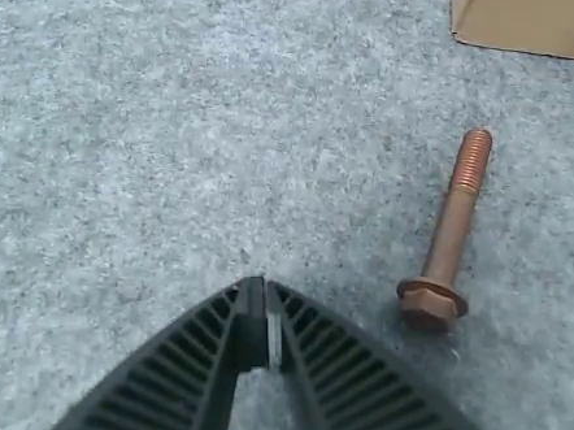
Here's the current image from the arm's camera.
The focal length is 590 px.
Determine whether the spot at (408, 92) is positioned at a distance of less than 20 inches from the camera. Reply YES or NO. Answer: YES
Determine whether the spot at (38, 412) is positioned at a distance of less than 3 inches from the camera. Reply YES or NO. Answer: NO
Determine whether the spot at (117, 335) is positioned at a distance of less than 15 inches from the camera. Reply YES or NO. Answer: YES
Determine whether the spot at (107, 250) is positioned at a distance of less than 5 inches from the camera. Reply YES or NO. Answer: NO
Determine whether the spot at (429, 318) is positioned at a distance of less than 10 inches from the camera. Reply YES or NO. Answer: YES
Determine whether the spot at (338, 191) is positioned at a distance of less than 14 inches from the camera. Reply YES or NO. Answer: YES
